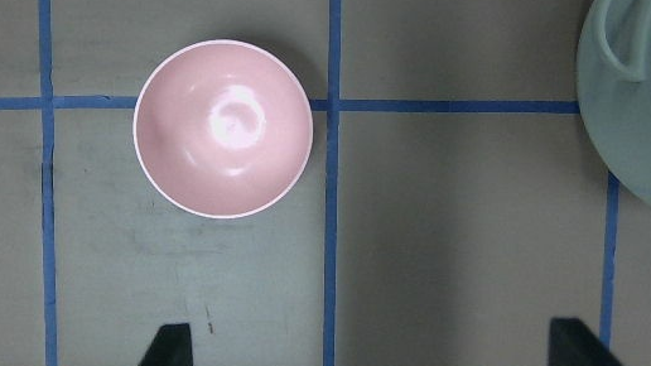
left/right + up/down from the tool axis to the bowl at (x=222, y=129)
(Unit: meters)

0.094 meters left, 0.019 meters up

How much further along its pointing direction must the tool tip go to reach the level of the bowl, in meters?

About 0.330 meters

